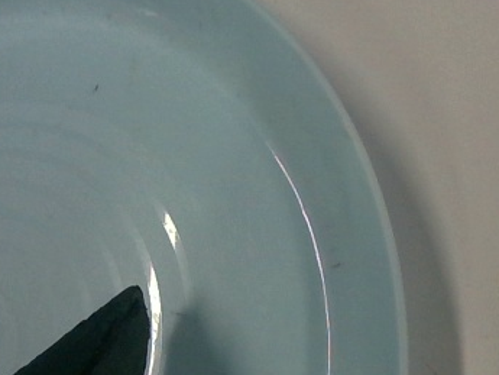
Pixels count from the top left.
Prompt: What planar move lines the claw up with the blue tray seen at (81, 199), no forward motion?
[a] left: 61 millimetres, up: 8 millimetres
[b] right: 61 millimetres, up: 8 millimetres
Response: a

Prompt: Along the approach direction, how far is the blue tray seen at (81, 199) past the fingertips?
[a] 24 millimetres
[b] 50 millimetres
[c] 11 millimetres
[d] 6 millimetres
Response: a

